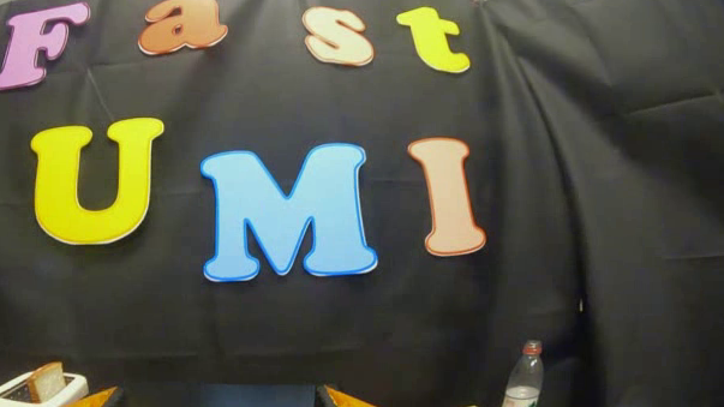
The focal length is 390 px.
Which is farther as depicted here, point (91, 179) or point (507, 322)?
point (507, 322)

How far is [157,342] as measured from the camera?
2.108ft

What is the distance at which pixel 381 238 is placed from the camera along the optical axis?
0.855 meters

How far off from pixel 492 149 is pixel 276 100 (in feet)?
1.919

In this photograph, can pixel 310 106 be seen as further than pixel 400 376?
Yes

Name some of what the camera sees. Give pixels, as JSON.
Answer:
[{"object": "plastic water bottle", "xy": [518, 397]}]

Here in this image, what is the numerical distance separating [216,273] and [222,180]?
0.728 feet

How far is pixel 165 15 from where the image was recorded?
0.876 m

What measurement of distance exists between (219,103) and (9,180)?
1.745ft

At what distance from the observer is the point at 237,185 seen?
2.581 feet

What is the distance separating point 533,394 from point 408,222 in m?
0.499

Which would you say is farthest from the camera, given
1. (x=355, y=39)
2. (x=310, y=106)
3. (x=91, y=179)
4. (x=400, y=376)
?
(x=355, y=39)

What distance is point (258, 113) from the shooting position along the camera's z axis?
0.855 m

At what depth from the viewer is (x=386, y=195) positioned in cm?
88.8

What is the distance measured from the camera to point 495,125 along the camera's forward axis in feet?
3.509

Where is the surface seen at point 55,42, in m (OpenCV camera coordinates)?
(-0.761, -0.546, 0.745)

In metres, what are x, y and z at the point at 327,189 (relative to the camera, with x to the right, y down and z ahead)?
(-0.073, -0.035, 0.845)

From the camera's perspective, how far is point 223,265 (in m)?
0.732
